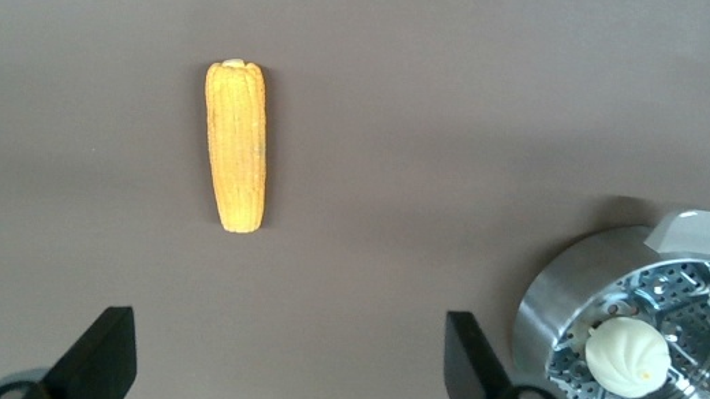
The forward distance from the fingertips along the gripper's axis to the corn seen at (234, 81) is 288 mm.
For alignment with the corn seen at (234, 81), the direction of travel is left.
